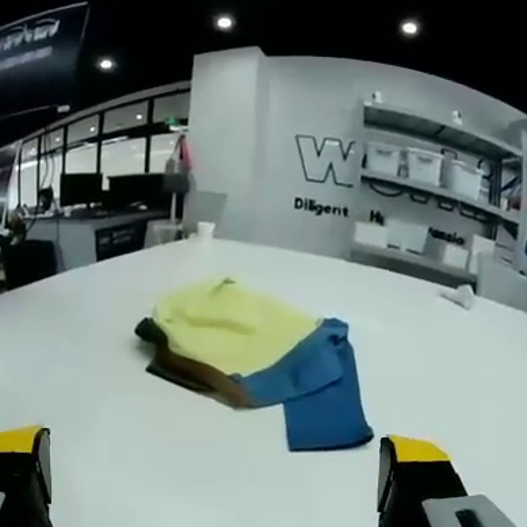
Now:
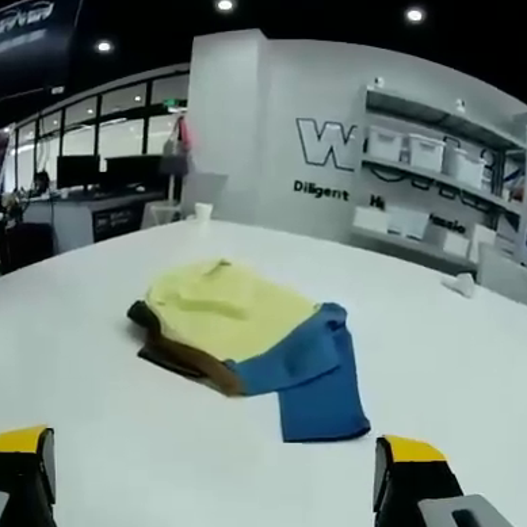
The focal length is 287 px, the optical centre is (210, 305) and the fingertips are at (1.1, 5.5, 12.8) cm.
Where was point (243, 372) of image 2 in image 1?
[249, 386]
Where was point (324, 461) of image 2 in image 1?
[328, 469]
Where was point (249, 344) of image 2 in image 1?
[255, 359]
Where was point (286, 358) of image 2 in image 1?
[291, 371]
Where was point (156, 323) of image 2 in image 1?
[164, 339]
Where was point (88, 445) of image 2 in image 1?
[94, 454]
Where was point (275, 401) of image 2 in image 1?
[281, 412]
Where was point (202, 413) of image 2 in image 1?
[208, 425]
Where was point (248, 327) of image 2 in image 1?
[253, 342]
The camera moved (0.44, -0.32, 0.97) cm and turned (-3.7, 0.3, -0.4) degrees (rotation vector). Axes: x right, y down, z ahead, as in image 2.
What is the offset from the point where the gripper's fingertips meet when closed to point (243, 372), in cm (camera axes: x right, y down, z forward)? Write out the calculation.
In image 1: (249, 386)
Lens distortion: small
Without the rotation = (249, 386) rotated by (3.7, -0.3, 0.4) degrees = (246, 367)
Disparity in y = 367 - 372 = -5 px, too small to triangulate
Depth ~ 30.1 cm
Right of the camera ~ 3.5 cm
Down from the camera ~ 7.3 cm
From the fingertips = (right, down, depth) - fingertips = (3.5, 7.3, 30.1) - (1.1, 5.5, 12.8) = (2.4, 1.8, 17.3) cm
Between the fingers? no
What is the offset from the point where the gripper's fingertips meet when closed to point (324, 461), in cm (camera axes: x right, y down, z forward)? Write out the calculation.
In image 1: (328, 469)
Lens distortion: too large to triangulate
Depth ~ 20.6 cm
Right of the camera ~ 9.8 cm
Down from the camera ~ 13.4 cm
From the fingertips = (right, down, depth) - fingertips = (9.8, 13.4, 20.6) - (1.1, 5.5, 12.8) = (8.7, 7.9, 7.8) cm
Between the fingers? no
